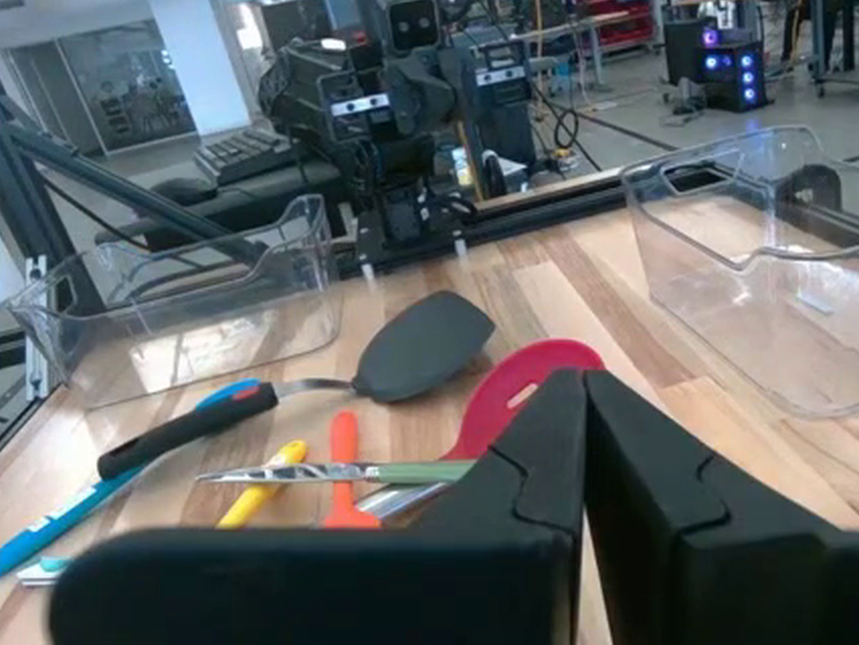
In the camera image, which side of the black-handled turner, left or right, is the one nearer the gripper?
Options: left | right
right
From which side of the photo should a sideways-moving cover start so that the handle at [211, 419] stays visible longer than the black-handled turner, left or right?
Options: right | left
right
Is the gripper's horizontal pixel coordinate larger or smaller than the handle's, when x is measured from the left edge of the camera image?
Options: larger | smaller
larger
